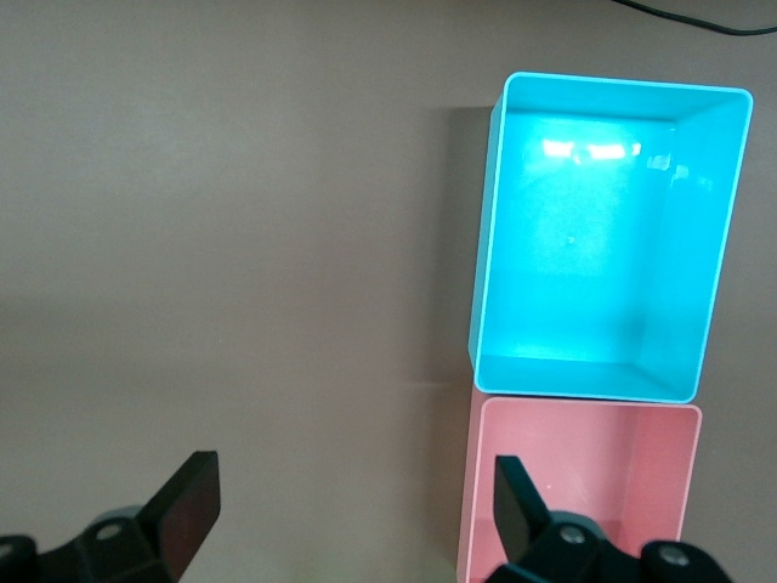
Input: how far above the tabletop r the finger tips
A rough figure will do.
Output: 42 cm.
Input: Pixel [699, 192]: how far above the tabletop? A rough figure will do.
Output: 6 cm.
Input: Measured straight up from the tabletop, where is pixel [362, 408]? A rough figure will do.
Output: 0 cm.
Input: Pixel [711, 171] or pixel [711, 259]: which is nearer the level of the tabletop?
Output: Pixel [711, 171].
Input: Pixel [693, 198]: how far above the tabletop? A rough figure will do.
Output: 5 cm.
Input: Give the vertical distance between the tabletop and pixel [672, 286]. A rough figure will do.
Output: 4 cm.
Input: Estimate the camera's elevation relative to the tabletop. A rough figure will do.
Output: 57 cm.
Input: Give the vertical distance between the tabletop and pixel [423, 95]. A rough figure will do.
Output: 0 cm.
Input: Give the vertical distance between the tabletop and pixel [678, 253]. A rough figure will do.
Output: 4 cm.
